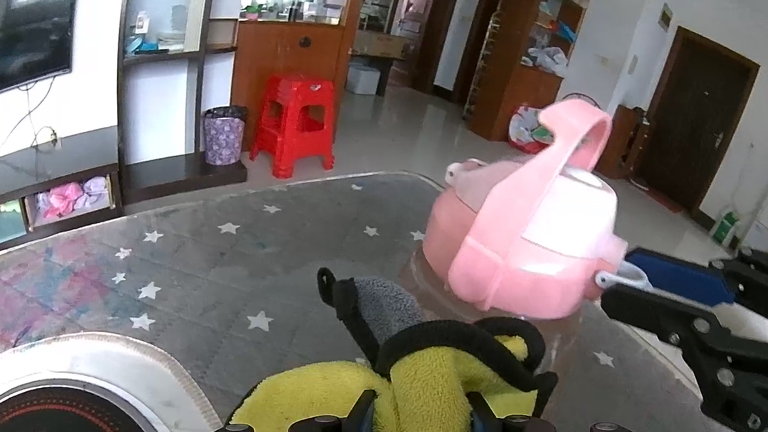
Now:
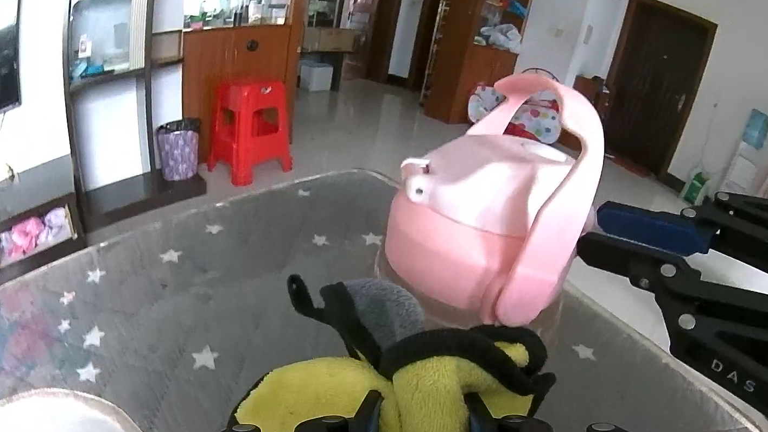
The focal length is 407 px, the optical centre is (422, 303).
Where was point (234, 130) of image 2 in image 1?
[280, 123]
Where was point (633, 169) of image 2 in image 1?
[665, 203]
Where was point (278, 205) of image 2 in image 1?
[332, 196]
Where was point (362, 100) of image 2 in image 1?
[406, 108]
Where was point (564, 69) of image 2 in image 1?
[607, 97]
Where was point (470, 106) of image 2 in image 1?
[512, 124]
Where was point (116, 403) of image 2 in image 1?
[169, 351]
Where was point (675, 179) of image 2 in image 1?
[706, 217]
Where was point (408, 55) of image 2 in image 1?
[455, 68]
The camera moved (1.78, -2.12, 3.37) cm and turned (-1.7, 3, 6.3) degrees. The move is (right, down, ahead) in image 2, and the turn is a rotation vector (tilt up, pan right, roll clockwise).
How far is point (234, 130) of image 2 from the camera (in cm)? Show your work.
Same point in image 1: (280, 123)
Lens distortion: too large to triangulate
Depth by eye ~ 178.9 cm
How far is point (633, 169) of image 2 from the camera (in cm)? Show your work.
Same point in image 1: (665, 203)
Lens distortion: too large to triangulate
Depth by eye ~ 379.6 cm
